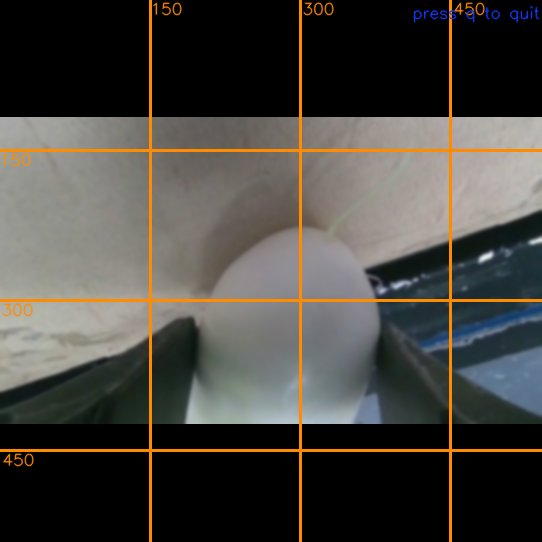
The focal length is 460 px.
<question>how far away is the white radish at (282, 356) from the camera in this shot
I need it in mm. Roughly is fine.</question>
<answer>121</answer>
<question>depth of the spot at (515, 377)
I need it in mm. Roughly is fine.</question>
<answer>290</answer>
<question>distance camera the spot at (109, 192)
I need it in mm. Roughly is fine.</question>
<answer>119</answer>
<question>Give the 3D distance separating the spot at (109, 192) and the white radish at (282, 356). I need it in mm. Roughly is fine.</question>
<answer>61</answer>
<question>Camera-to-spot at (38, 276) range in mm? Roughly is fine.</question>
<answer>145</answer>
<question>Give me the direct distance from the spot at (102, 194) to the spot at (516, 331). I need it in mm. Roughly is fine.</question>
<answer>203</answer>
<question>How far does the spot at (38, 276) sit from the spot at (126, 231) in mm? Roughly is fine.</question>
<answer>34</answer>
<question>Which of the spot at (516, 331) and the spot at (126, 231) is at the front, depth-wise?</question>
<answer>spot at (126, 231)</answer>
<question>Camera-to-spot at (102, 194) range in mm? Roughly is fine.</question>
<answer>119</answer>
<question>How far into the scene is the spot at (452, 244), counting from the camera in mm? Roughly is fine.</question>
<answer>162</answer>
